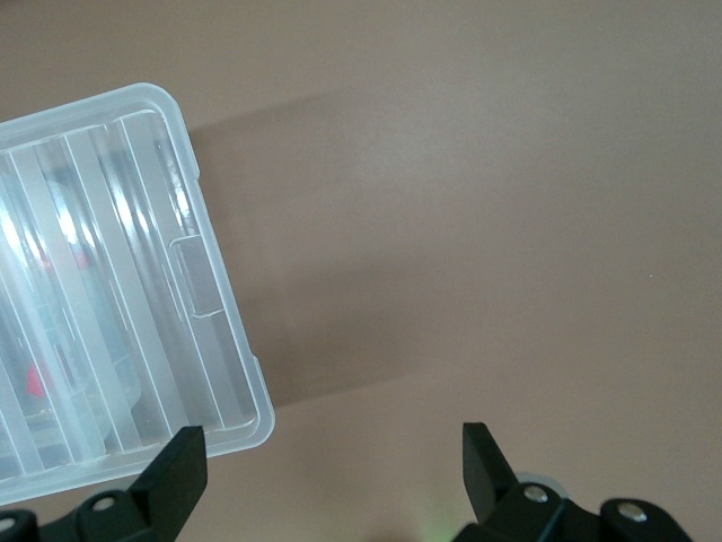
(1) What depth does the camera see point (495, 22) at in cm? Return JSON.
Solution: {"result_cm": 57.4}
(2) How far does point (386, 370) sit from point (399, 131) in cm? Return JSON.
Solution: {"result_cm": 34.7}
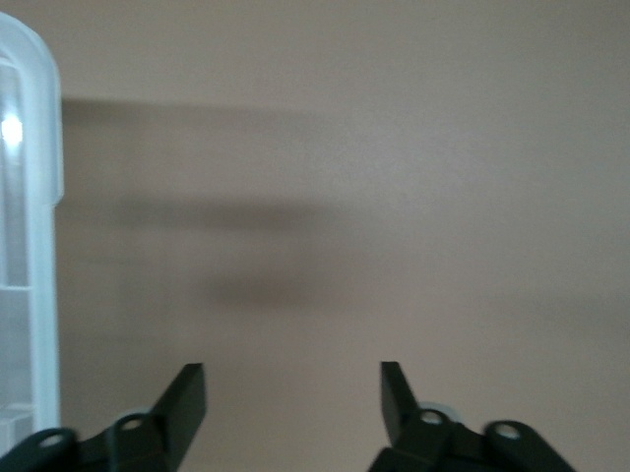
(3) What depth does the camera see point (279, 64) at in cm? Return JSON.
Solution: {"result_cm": 37.8}
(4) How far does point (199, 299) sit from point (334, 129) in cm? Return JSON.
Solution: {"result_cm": 22.9}
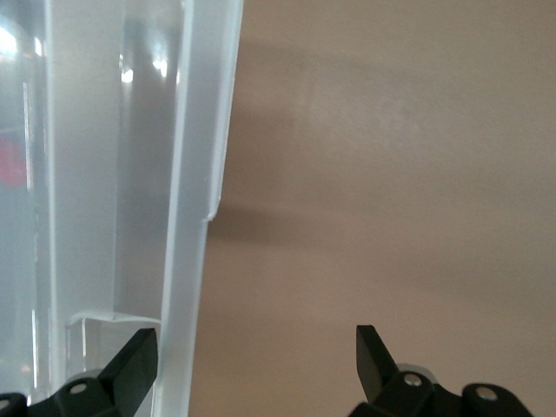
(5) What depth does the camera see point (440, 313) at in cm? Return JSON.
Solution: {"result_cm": 33.9}
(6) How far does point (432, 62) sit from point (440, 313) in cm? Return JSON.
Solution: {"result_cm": 23.8}
